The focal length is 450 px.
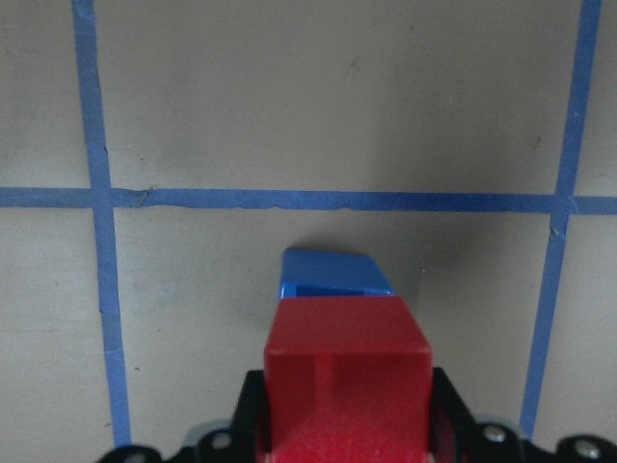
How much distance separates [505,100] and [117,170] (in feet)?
0.64

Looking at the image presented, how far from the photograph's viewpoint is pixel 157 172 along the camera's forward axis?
222 millimetres

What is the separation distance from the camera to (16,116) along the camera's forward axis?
213 millimetres

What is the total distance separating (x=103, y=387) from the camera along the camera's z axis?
9.80 inches

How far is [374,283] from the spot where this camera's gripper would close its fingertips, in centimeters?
5.3

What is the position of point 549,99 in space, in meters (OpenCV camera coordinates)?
(0.118, -0.065, 0.222)

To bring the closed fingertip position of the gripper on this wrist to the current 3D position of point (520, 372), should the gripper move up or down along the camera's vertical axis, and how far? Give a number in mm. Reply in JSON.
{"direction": "down", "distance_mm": 24}

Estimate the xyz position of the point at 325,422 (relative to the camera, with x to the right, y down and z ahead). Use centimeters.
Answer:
(0.4, 5.8, 13.6)

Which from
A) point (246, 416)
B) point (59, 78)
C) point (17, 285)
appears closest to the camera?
point (246, 416)

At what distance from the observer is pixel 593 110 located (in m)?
0.22

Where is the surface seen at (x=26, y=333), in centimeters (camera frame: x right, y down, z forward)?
(-15.2, 5.4, 23.9)

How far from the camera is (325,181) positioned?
22.7 cm

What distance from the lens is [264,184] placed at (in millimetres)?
226

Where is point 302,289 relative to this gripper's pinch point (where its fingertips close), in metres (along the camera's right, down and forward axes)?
(-0.015, -0.033, 0.028)

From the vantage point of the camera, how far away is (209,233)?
23.1 cm

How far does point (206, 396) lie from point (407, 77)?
201 millimetres

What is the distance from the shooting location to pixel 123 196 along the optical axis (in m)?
0.22

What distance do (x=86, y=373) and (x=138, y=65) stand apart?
166mm

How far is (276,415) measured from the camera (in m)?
0.14

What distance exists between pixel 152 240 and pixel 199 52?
0.10 metres

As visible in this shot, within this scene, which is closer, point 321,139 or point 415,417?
point 415,417

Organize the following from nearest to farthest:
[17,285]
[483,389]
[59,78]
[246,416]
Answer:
[246,416], [59,78], [17,285], [483,389]

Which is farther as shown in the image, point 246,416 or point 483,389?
point 483,389

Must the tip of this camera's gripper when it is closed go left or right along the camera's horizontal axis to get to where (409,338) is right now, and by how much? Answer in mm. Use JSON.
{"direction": "right", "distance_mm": 19}

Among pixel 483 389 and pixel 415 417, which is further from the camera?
pixel 483 389

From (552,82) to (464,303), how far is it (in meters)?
0.12

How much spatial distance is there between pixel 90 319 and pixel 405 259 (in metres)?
0.17
